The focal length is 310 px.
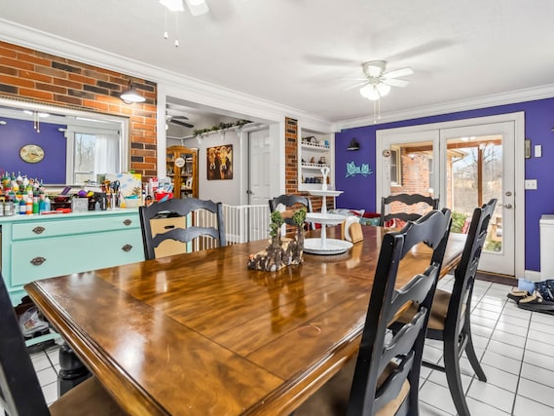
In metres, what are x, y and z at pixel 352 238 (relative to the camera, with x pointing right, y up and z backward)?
(0.46, -0.18, -1.88)

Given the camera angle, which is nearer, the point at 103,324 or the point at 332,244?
the point at 103,324

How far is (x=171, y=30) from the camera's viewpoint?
2461 millimetres

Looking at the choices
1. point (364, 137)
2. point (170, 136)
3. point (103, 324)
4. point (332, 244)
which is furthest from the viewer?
point (170, 136)

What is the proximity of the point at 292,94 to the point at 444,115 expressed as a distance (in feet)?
7.48

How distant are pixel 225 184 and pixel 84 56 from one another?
3827mm

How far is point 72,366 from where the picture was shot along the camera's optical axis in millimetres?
1122

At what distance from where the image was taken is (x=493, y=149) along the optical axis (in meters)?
4.06

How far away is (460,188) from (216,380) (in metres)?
4.70

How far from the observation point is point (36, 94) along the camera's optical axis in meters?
2.61

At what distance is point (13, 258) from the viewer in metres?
2.13

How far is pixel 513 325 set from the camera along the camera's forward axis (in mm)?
2585

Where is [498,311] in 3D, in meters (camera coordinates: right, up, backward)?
(2.13, -0.99, -2.90)

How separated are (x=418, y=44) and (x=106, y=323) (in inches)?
115

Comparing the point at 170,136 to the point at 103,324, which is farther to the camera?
the point at 170,136

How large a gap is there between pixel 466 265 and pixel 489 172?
3.46 meters

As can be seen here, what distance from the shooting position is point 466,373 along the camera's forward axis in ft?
6.36

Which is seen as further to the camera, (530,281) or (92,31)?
(530,281)

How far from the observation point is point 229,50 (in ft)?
9.13

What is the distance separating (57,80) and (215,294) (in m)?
2.71

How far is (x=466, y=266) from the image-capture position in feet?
4.50

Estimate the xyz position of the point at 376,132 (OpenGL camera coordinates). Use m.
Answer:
(1.69, 1.27, -5.23)

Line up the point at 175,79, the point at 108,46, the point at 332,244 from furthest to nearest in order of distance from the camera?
the point at 175,79, the point at 108,46, the point at 332,244
